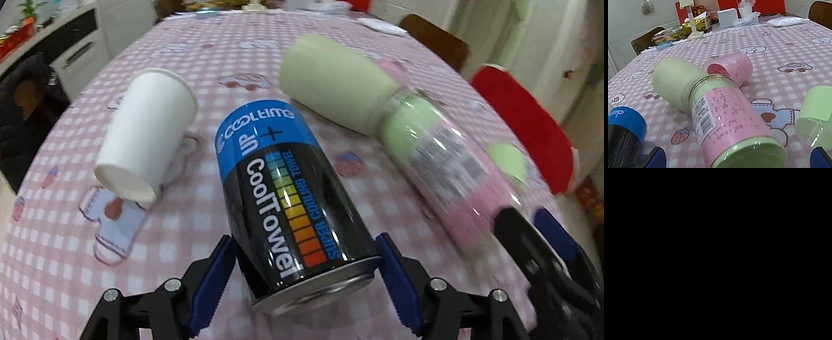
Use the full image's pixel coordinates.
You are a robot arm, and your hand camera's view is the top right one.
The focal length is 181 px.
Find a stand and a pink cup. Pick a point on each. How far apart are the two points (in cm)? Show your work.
Stand: pixel (692, 19), depth ≈ 76.3 cm
Pink cup: pixel (731, 68), depth ≈ 28.3 cm
Difference across the image ≈ 37.9 cm
Depth difference = 76.3 - 28.3 = 48.0 cm
Straight-line distance = √(difference across the image² + depth difference²) = √(37.9² + 48.0²) = 61.2 cm
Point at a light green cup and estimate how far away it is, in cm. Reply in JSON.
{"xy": [824, 121], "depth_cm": 14.4}
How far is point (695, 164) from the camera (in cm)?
19.4
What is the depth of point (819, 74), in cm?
31.2
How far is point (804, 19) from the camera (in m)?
0.718
